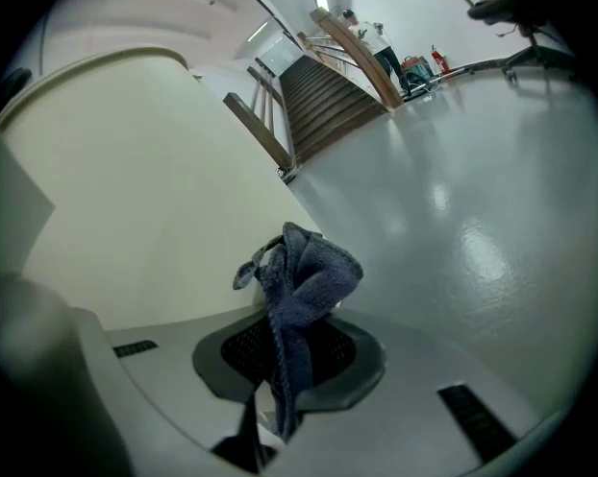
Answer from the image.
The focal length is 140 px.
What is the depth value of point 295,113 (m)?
approx. 2.00 m
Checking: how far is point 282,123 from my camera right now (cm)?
approx. 212 cm
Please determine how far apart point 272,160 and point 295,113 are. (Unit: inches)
approx. 49 in
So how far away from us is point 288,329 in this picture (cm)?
approx. 8 cm
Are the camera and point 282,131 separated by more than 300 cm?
no
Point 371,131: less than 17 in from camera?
no
